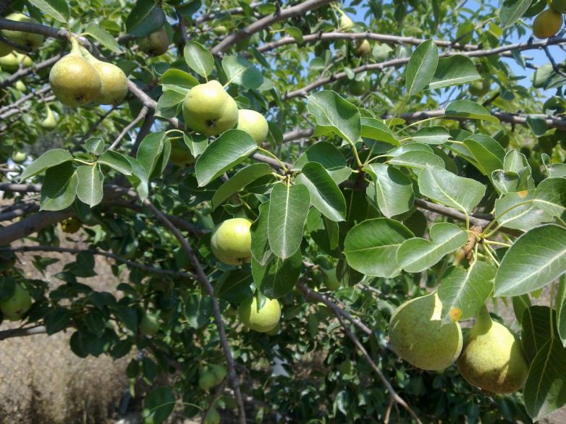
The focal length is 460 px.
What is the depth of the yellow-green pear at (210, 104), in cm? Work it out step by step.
Edge pixels: (182, 109), (238, 109)
Real size: about 5.0 cm
Size in the image = 238 - 182 = 56 px
Distance = focal length * real size / size in the image = 460 * 5.0 / 56 = 41.1 cm
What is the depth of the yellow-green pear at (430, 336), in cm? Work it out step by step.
Edge pixels: (436, 291), (436, 371)
Real size: about 5.8 cm
Size in the image = 371 - 291 = 80 px
Distance = focal length * real size / size in the image = 460 * 5.8 / 80 = 33.4 cm
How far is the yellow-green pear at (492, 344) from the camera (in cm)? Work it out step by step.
Edge pixels: (468, 332), (522, 386)
Real size: about 5.7 cm
Size in the image = sqrt((522 - 468)^2 + (386 - 332)^2) = 76 px
Distance = focal length * real size / size in the image = 460 * 5.7 / 76 = 34.5 cm
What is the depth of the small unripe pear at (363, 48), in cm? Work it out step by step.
Edge pixels: (362, 39), (362, 56)
Real size: about 3.7 cm
Size in the image = 56 - 39 = 17 px
Distance = focal length * real size / size in the image = 460 * 3.7 / 17 = 100.1 cm
